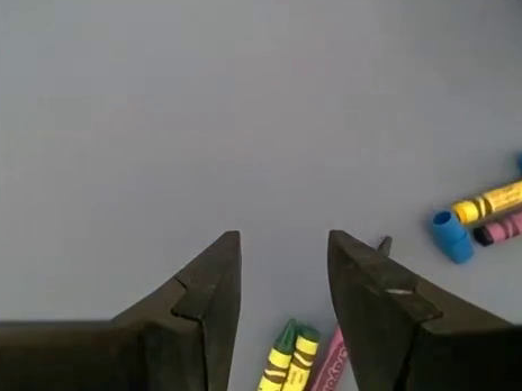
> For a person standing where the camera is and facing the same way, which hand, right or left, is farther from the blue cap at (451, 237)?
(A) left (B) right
(A) left
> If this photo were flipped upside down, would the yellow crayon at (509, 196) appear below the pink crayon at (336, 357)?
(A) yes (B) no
(A) yes
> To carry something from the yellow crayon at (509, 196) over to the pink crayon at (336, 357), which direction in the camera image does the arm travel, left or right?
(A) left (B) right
(A) left
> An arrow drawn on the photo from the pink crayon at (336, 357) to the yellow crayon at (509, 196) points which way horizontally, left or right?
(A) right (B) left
(A) right
